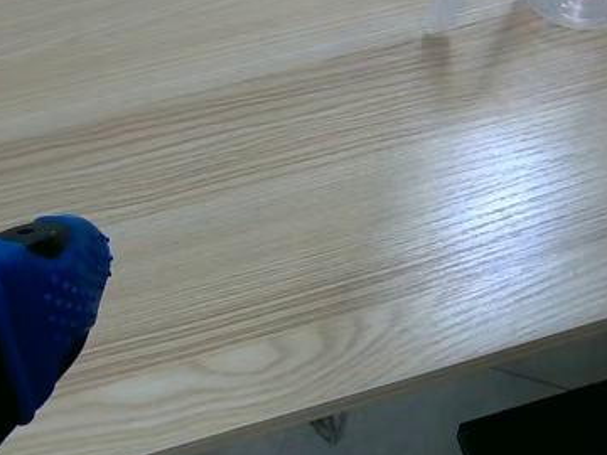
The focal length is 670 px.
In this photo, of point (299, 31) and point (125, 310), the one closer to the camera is point (125, 310).
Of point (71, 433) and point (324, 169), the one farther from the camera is point (324, 169).
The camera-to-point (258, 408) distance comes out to 0.275 metres.
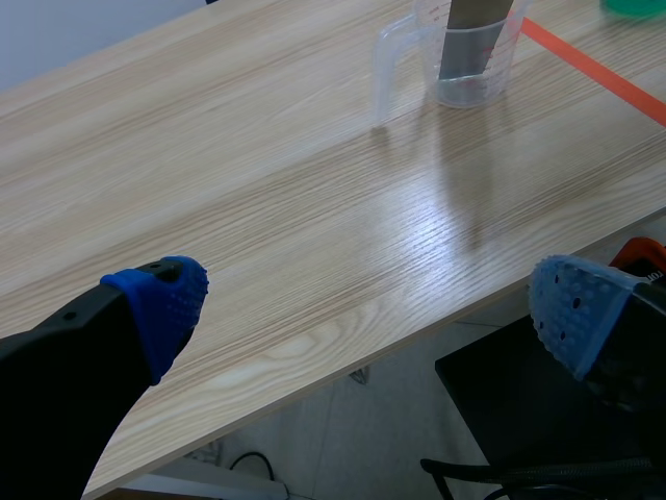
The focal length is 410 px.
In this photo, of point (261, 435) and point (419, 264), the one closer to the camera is point (419, 264).
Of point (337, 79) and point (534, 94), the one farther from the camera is point (337, 79).
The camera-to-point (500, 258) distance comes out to 0.294 metres.
